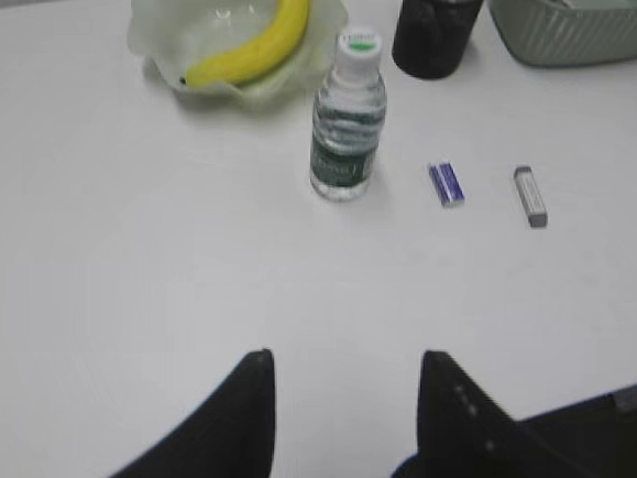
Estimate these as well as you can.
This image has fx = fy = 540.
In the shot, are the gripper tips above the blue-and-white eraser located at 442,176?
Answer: no
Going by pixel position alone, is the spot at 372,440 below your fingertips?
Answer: yes
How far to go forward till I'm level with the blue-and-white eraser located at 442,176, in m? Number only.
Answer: 0.405
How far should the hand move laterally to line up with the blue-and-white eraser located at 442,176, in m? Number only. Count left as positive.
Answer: -0.099
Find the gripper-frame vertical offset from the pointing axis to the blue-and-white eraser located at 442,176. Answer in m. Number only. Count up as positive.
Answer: -0.053
